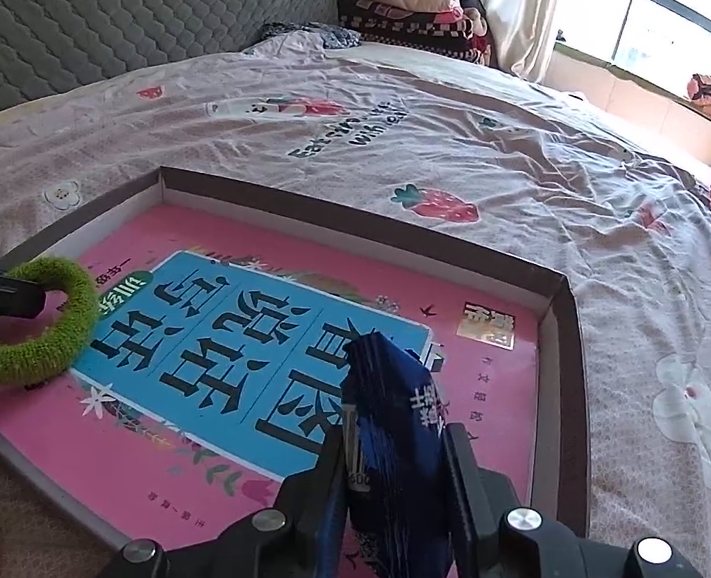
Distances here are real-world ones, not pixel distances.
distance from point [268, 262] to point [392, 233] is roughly 8.0 cm
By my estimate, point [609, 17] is 236.3 cm from the camera.
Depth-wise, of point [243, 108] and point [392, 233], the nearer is point [392, 233].
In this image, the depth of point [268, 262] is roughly 26.5 cm.
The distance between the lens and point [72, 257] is 24.3 cm.
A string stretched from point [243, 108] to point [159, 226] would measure 28.7 cm.
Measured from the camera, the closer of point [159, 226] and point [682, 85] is point [159, 226].
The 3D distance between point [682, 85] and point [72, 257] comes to 314.4 cm.
